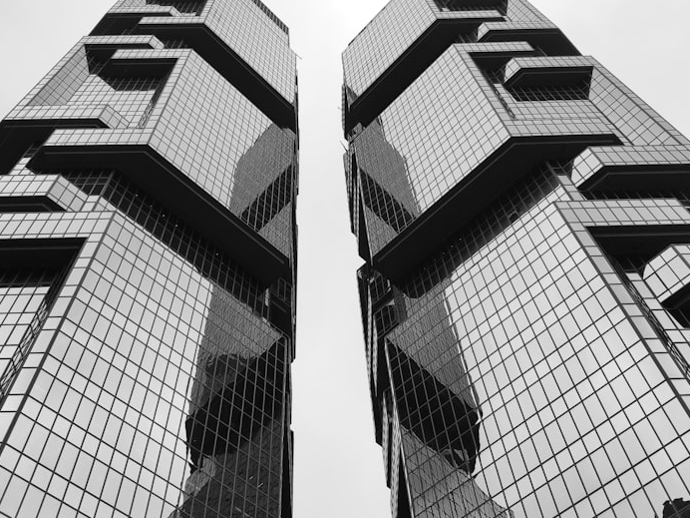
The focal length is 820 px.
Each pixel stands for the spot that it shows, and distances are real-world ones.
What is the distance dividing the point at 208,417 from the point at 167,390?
14.8 feet

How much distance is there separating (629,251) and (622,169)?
859 centimetres

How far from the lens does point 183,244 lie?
258ft

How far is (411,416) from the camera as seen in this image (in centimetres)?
7125

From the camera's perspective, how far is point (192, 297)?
69.7 metres

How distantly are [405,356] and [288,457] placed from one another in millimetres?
14558

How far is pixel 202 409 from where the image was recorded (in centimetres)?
6047

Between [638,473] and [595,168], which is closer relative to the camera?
[638,473]

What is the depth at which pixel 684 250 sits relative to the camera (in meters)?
60.4

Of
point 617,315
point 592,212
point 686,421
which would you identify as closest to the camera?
point 686,421

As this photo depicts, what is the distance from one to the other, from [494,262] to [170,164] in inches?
1264

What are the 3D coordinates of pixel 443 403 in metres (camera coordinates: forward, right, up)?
(67.91, 8.11, -11.96)

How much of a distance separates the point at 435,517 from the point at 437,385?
12348 millimetres

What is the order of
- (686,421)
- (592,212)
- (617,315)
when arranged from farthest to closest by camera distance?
(592,212)
(617,315)
(686,421)

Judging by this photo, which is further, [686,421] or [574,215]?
[574,215]

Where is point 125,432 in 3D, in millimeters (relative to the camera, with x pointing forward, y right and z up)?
(51322, -13878, -10949)

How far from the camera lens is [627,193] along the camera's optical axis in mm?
73081

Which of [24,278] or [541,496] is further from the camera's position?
[24,278]

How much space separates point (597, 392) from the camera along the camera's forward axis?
54048mm

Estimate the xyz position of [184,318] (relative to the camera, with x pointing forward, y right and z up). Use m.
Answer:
(66.19, -13.03, -4.87)

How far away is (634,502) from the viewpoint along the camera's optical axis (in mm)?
46907

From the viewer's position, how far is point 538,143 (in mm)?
79624

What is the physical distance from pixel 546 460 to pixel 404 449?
18065 millimetres
